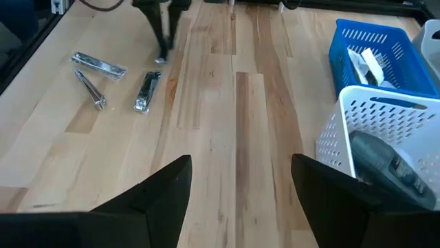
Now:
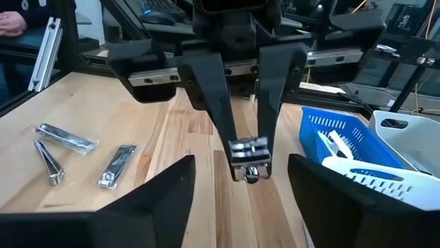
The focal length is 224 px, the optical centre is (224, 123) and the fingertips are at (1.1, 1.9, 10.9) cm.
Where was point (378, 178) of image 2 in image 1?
[399, 106]
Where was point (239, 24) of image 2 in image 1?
out of view
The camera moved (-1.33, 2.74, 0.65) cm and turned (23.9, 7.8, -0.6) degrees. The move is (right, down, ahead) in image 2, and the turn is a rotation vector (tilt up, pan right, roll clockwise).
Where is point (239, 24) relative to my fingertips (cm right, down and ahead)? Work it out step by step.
In image 1: out of view, so can't triangulate
Depth by eye ~ 14.8 cm
Right of the camera = (x - centre x) * depth / focal length = (239 - 224) * 14.8 / 224 = 1.0 cm
Down from the camera = (y - centre y) * depth / focal length = (24 - 123) * 14.8 / 224 = -6.5 cm
Offset = (right, down, depth) - fingertips = (1.0, -6.5, 14.8) - (1.1, 1.9, 10.9) = (-0.1, -8.4, 3.9) cm
Would closing now pinch that exact spot? no
